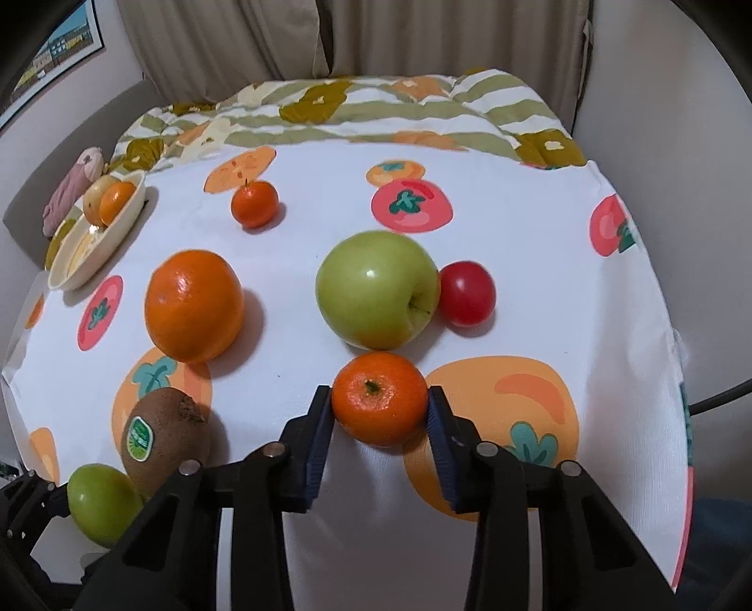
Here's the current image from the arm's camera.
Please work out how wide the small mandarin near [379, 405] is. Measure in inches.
Somewhere near 1.5 in.
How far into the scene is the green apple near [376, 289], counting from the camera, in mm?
Roughly 108 mm from the viewpoint.
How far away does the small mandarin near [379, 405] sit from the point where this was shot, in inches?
4.0 in.
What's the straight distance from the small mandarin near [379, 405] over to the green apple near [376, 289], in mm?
Somewhere around 43 mm.
